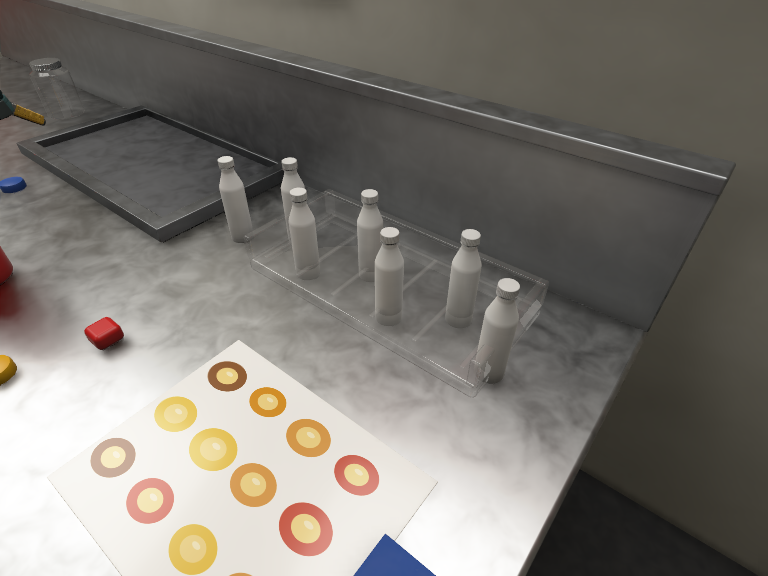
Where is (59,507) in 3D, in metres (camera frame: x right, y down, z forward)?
(-0.439, 0.297, 0.639)

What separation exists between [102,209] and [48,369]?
21.63 inches

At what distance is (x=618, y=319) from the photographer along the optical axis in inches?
36.01

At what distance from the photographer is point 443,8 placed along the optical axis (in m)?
1.08

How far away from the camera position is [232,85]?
1291 mm

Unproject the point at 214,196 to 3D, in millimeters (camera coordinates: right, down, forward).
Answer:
(-426, -230, 1186)

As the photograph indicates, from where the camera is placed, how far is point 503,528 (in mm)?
621

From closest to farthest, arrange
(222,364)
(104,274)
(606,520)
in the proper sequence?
(222,364)
(104,274)
(606,520)

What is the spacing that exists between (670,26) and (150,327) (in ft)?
3.61

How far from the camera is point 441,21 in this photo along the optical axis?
3.611ft

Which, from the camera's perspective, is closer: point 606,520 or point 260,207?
point 260,207

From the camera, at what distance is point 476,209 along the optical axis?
3.253 ft

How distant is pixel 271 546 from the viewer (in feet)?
1.97

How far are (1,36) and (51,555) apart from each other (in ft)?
8.37

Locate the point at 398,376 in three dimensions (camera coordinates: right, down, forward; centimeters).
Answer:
(2.5, 15.2, 81.2)

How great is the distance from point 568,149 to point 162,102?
1363mm

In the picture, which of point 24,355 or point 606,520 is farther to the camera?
point 606,520

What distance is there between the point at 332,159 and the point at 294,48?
19.24 inches

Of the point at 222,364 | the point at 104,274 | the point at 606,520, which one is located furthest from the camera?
the point at 606,520

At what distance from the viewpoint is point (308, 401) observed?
0.77 m

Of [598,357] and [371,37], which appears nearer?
[598,357]

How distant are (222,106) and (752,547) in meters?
1.95

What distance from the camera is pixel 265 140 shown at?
1.32 m
